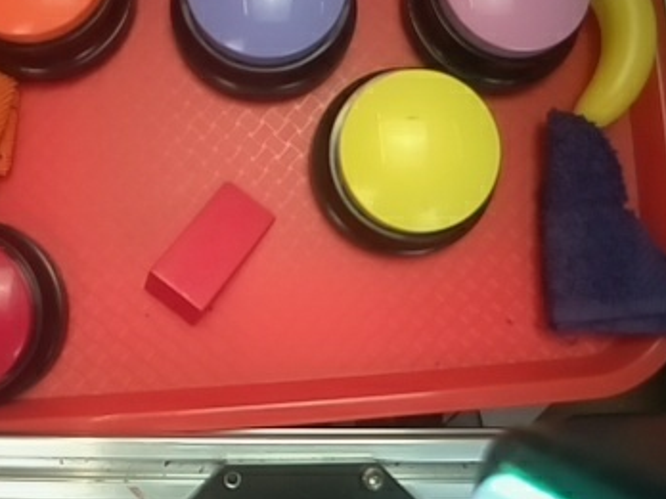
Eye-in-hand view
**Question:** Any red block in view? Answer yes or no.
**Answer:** Yes

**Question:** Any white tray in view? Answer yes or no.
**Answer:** No

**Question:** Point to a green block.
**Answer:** Not in this picture

